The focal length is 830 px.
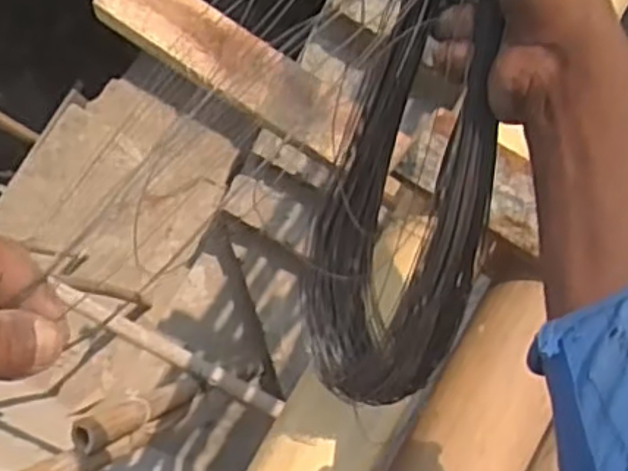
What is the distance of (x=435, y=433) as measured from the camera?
563 mm

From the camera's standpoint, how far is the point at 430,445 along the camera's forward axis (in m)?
0.562

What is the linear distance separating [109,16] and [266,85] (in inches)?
5.23

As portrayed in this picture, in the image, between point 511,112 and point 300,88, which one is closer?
point 511,112

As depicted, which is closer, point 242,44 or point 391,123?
point 391,123

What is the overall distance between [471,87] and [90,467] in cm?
118.0

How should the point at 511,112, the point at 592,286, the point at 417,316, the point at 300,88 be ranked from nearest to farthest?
the point at 592,286, the point at 511,112, the point at 417,316, the point at 300,88

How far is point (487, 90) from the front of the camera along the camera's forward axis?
400 millimetres

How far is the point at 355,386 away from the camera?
476mm

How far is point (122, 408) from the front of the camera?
1614 millimetres

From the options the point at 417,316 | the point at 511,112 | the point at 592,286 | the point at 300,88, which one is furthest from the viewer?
the point at 300,88

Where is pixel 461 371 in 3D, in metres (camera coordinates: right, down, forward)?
(0.104, 0.096, 0.576)

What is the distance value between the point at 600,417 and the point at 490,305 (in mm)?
272

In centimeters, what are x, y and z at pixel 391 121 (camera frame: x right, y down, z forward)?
(4.4, -6.5, 46.8)

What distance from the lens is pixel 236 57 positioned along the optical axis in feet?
2.141

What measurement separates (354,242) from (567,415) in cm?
19.2

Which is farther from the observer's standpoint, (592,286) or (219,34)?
(219,34)

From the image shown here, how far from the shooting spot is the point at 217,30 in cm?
65.4

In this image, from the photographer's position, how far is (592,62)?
0.360 metres

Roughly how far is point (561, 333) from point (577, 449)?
47 millimetres

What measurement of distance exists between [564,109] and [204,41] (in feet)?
1.182

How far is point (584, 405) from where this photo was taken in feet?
1.076

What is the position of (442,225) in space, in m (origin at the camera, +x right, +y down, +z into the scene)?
(0.067, -0.005, 0.426)
